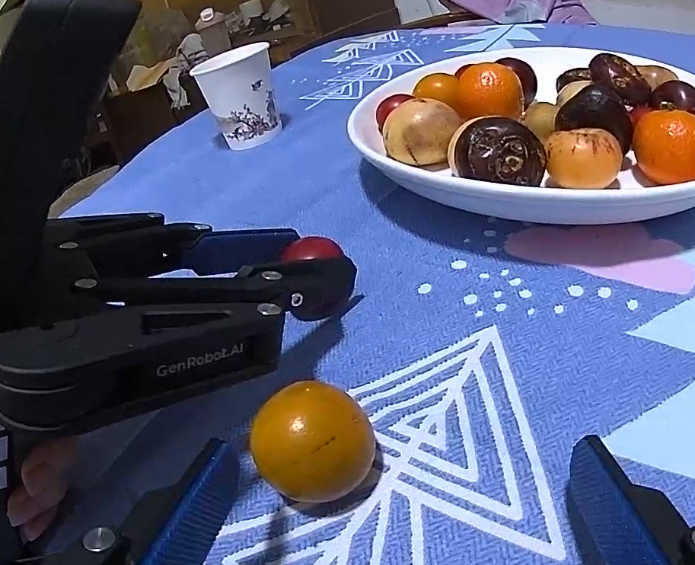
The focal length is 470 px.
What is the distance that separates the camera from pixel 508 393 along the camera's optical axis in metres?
0.151

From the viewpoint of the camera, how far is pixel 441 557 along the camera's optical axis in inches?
4.53

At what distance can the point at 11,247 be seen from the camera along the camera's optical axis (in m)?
0.092

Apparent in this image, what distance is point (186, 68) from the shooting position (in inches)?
52.46

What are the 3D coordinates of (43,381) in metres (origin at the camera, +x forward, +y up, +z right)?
(0.087, -0.020, -0.068)

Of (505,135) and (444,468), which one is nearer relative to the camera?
(444,468)

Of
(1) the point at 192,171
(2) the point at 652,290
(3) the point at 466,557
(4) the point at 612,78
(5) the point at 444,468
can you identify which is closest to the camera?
(3) the point at 466,557

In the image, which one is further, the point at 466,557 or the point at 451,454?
the point at 451,454

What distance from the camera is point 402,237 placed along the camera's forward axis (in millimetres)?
235

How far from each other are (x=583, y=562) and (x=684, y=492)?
39 millimetres

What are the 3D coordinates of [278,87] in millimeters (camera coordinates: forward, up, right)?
(544, 242, -90)

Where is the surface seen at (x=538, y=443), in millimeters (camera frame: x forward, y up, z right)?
(132, -50, 59)

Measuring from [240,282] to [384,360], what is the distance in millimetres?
65

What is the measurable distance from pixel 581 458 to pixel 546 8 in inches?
43.53

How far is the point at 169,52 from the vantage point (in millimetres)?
1623

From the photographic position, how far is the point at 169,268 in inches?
7.55

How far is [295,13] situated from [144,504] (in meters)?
1.405

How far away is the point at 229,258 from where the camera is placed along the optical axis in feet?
0.660

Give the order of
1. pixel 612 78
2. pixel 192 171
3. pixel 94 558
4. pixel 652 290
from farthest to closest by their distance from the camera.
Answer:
1. pixel 192 171
2. pixel 612 78
3. pixel 652 290
4. pixel 94 558

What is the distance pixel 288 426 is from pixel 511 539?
2.81 inches

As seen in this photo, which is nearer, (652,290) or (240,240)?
(652,290)

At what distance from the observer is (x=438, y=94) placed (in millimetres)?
285
